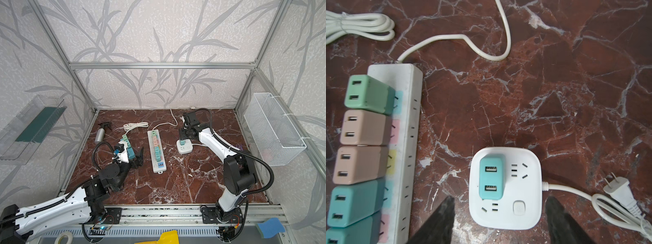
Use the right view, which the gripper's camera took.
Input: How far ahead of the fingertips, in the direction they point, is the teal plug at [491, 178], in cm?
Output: About 4.9 centimeters.
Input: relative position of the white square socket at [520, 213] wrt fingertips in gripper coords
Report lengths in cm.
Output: Right: 3.1 centimeters; down: 9.9 centimeters; forward: 5.5 centimeters.
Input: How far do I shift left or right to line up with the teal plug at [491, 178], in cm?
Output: Left: 0.5 centimeters.
